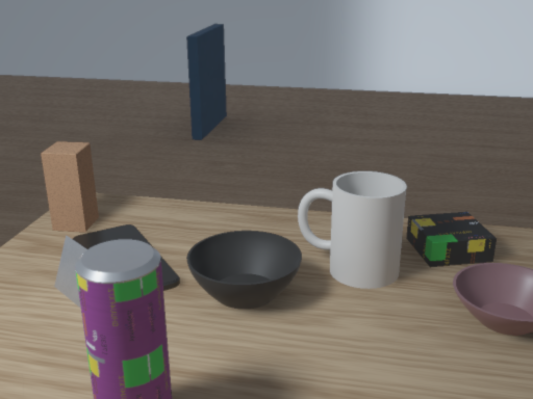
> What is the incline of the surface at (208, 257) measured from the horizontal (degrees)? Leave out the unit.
60
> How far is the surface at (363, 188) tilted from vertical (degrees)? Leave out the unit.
0
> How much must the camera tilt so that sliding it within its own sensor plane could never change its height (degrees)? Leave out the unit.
67
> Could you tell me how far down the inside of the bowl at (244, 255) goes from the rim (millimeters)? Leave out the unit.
37
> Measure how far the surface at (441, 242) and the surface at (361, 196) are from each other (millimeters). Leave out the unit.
120
